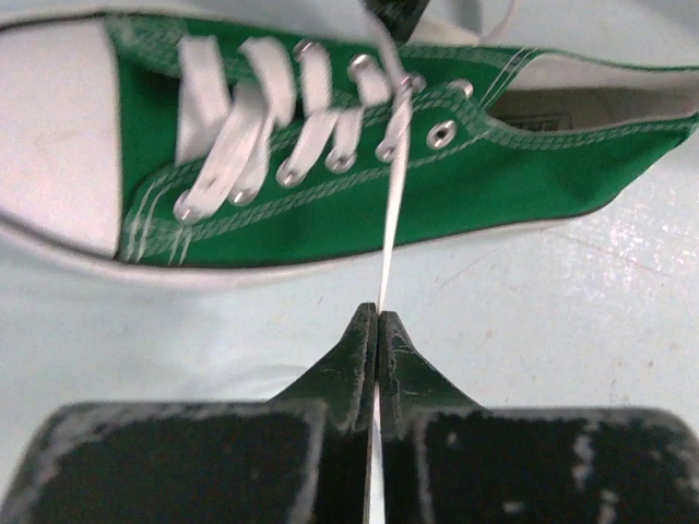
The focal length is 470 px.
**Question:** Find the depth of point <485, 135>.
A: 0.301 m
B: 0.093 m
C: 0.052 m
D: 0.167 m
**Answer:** D

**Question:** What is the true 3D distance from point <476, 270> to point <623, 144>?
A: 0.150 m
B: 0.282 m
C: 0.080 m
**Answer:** C

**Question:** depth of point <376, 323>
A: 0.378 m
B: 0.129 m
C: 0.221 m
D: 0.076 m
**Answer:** B

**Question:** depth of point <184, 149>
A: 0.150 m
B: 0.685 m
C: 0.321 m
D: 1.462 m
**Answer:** A

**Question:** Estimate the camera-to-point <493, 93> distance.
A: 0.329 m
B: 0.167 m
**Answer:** B

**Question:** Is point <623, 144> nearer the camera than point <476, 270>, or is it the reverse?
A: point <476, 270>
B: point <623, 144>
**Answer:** B

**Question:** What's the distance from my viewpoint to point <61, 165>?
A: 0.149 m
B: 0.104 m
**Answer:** A

